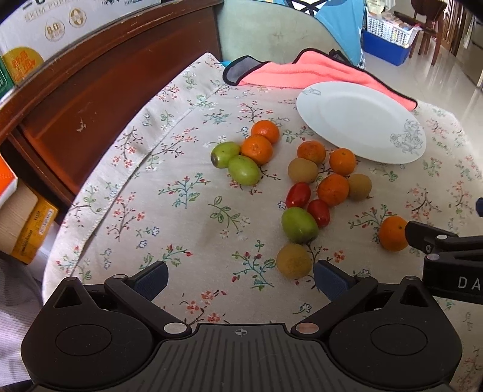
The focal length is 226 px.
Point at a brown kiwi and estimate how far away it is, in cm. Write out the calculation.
Position in the image: (294, 260)
Endpoints: (277, 267), (309, 255)
Apparent size = √((309 − 277)² + (267 − 255)²) = 34 px
True size ≈ 2.7 cm
Distance = focal length × true size / apparent size = 226 × 2.7 / 34 = 17.9 cm
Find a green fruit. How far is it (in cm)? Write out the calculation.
Position in the image: (299, 224)
Endpoints: (290, 206), (307, 242)
Apparent size = √((307 − 290)² + (242 − 206)²) = 40 px
True size ≈ 3.4 cm
Distance = focal length × true size / apparent size = 226 × 3.4 / 40 = 19.2 cm
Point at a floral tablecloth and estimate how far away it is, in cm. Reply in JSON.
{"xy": [186, 192], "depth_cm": 23.8}
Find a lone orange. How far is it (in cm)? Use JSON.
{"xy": [394, 233], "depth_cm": 16.8}
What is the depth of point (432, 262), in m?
0.073
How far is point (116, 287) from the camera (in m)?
0.080
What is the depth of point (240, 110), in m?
0.314
